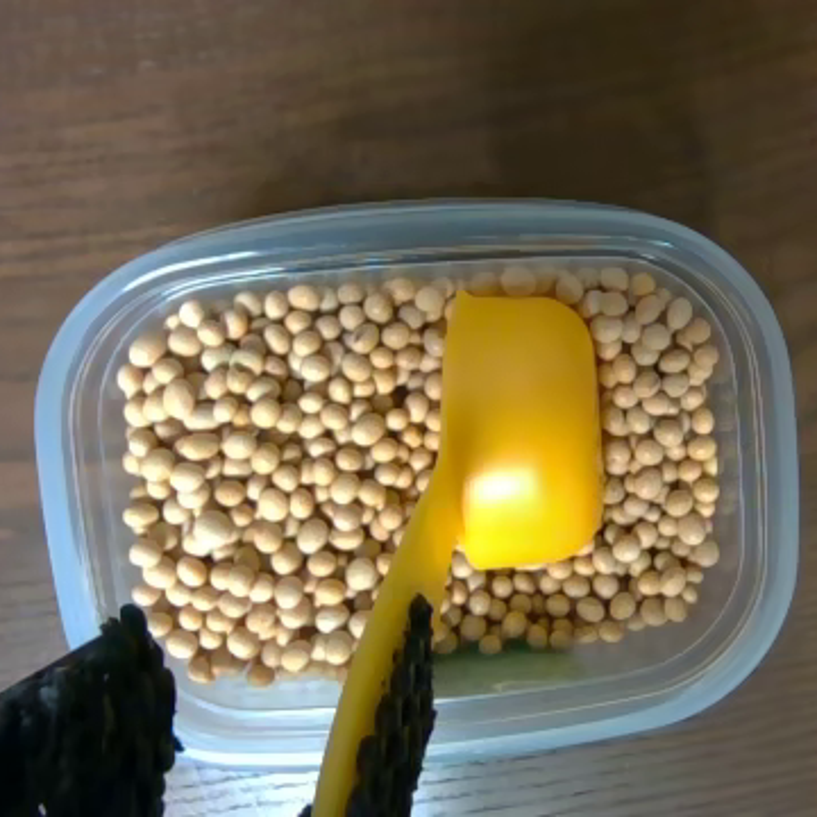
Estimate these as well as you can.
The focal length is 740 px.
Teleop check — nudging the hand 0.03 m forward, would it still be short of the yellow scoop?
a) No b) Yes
b)
